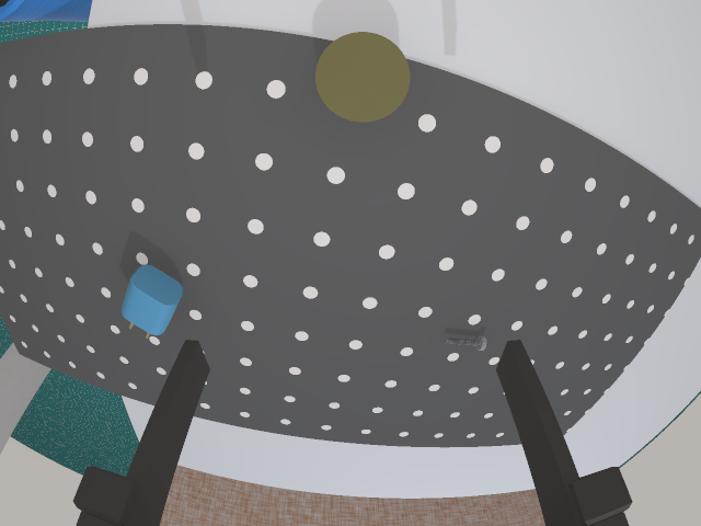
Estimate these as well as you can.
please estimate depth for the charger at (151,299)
The charger at (151,299) sits 16.5 cm from the camera.
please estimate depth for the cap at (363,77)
The cap at (363,77) sits 11.6 cm from the camera.
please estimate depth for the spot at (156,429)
The spot at (156,429) sits 6.9 cm from the camera.
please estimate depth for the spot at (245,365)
The spot at (245,365) sits 22.5 cm from the camera.
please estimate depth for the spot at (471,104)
The spot at (471,104) sits 14.0 cm from the camera.
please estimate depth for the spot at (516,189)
The spot at (516,189) sits 16.1 cm from the camera.
